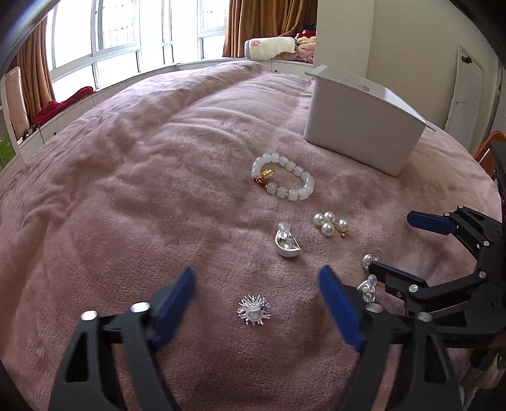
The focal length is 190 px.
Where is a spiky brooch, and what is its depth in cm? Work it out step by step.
Location: (254, 310)
Endpoints: (236, 310), (267, 309)
Span in pixels = √((267 − 236)² + (310 − 309)²) = 31 px
Physical span ≈ 1.9 cm
Depth = focal length × physical span / span in pixels = 190 × 1.9 / 31 = 11.6 cm
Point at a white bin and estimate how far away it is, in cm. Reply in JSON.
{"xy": [357, 133], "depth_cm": 20.8}
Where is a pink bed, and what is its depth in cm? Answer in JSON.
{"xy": [126, 190], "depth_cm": 15.4}
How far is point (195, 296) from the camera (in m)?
0.113
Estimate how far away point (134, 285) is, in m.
0.106
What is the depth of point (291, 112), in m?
0.322
